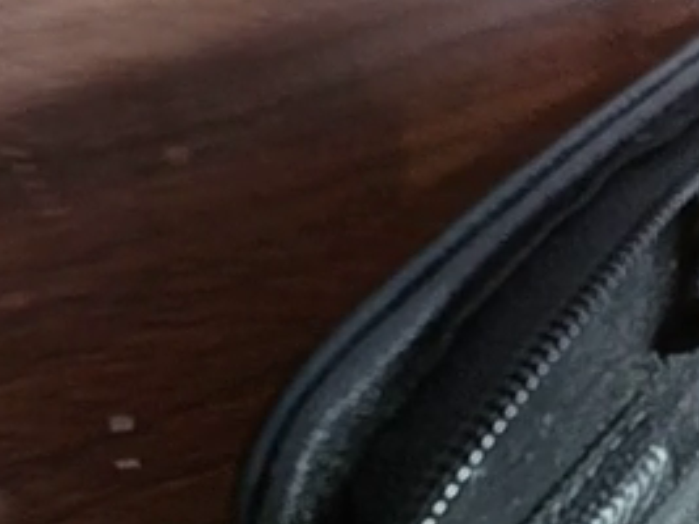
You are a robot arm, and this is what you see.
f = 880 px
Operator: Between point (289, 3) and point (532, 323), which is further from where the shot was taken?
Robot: Point (289, 3).
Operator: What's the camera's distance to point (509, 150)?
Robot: Around 152 mm.
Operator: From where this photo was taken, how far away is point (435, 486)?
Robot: Around 86 mm.
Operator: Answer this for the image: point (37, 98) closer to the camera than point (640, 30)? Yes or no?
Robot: Yes.
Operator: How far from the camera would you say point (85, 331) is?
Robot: Around 113 mm.
